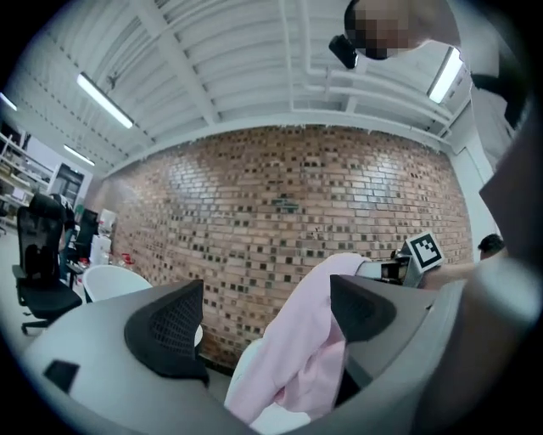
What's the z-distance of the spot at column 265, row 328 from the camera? The spot at column 265, row 328 sits about 73.8 cm away.
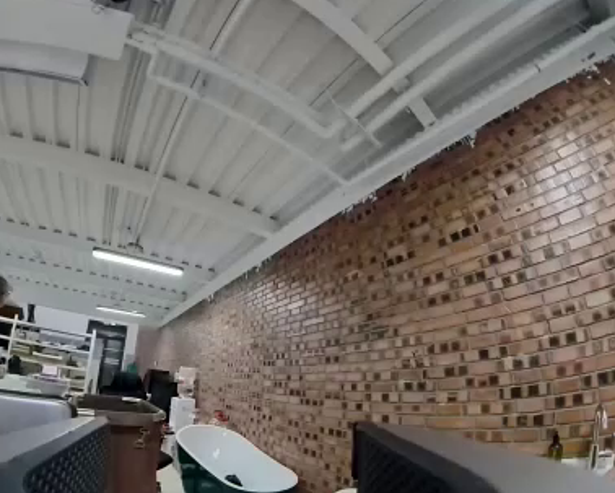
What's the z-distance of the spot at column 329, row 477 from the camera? The spot at column 329, row 477 sits about 120.7 cm away.
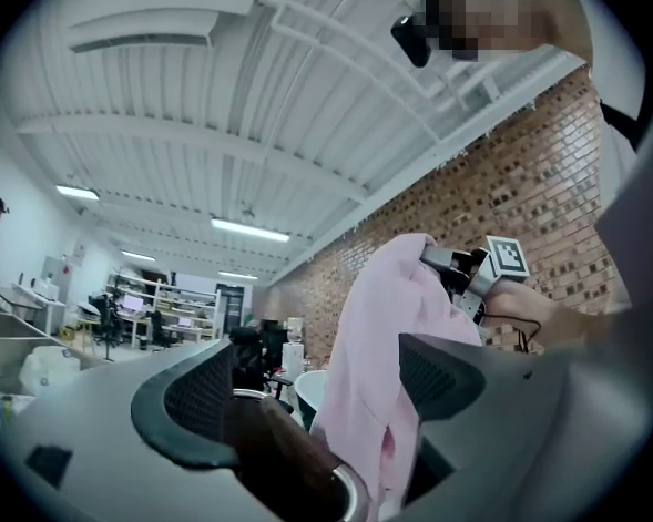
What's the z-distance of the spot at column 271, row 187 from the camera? The spot at column 271, row 187 sits about 210.0 cm away.
